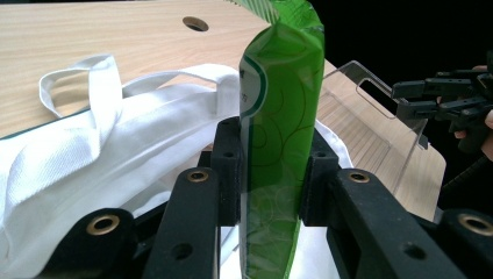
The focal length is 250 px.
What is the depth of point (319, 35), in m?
0.069
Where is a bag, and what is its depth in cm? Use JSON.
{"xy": [84, 164], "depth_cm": 13.6}
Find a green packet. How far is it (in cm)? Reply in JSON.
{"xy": [281, 64], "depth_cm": 6.9}
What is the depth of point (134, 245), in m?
0.062
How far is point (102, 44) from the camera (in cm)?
34.6
